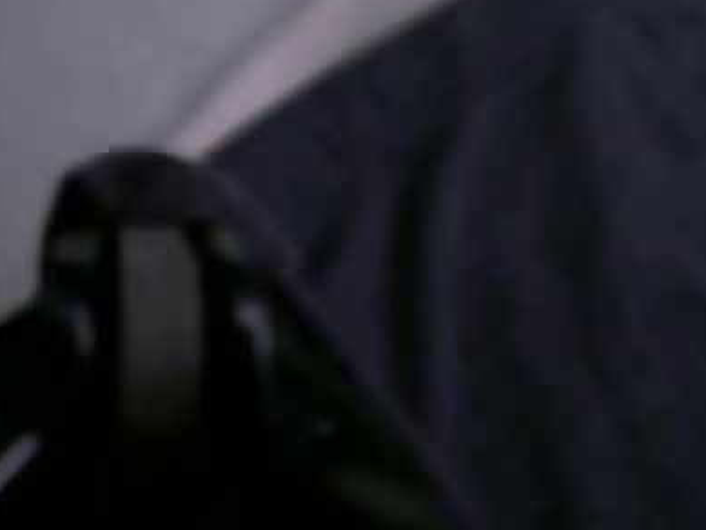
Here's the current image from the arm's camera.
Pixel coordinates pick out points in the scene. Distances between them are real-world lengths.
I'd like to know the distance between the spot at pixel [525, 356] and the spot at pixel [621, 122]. approximately 91mm
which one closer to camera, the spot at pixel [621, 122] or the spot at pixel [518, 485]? the spot at pixel [518, 485]
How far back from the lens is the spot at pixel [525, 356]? approximately 287mm
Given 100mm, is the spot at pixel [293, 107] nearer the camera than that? no
